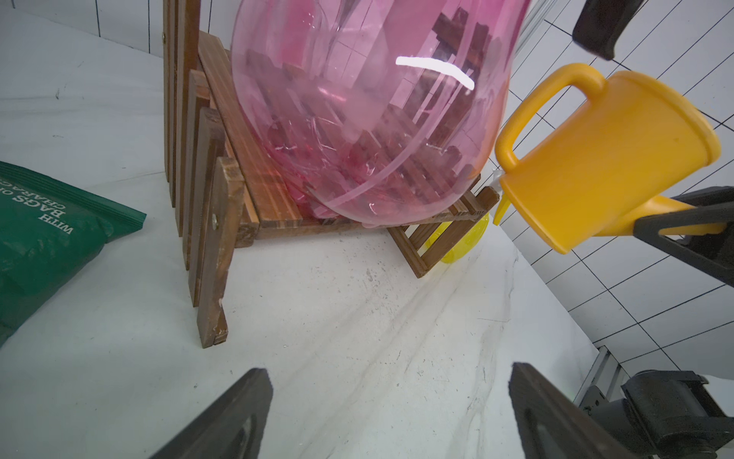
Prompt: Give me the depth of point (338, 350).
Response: It's roughly 27 cm from the lens.

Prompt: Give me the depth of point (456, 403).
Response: It's roughly 30 cm from the lens.

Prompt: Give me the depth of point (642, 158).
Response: It's roughly 18 cm from the lens.

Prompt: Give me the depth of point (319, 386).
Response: It's roughly 24 cm from the lens.

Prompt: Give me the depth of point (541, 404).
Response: It's roughly 7 cm from the lens.

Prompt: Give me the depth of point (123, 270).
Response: It's roughly 21 cm from the lens.

